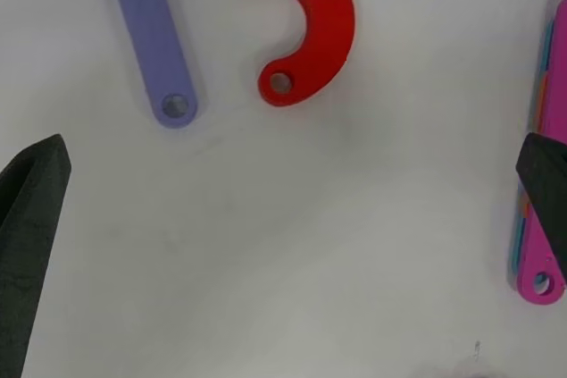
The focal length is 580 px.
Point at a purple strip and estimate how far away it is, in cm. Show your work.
Pixel: (146, 18)
Endpoints: (126, 25), (171, 11)
Span in pixels = sqrt((171 - 126)**2 + (25 - 11)**2) = 47 px
Actual span ~ 1.8 cm
Distance from the camera = focal length * actual span / span in pixels = 580 * 1.8 / 47 = 22.2 cm
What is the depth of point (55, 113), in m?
0.226
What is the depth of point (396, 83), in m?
0.241
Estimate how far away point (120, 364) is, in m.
0.225
